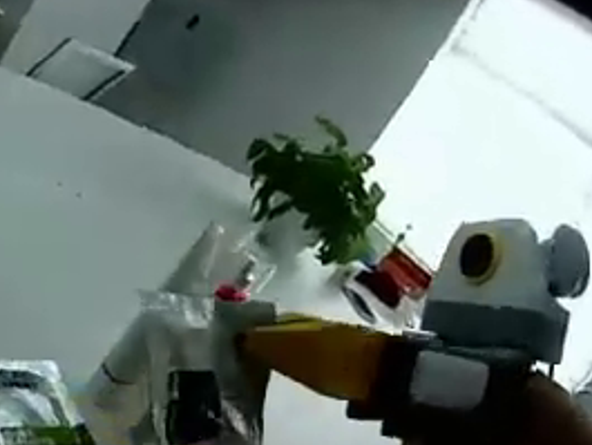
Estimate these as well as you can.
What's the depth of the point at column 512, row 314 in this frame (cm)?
21.1 centimeters
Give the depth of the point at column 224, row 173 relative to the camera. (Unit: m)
1.660 meters
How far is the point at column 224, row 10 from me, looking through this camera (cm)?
328.6 centimeters
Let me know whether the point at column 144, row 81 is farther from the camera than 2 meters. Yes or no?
yes
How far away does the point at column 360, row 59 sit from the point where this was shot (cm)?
283.3 centimeters
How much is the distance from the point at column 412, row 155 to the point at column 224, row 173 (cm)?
138.0 centimeters
